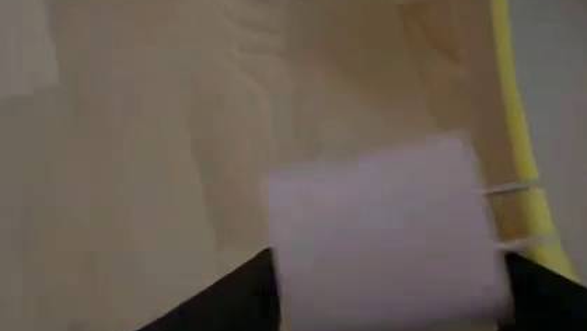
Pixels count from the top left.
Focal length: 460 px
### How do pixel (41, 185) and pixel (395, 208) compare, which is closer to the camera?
pixel (395, 208)

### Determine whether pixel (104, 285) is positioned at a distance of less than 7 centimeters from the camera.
no

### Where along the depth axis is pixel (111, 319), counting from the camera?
about 16.0 centimeters

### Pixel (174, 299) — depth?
about 15.8 centimeters

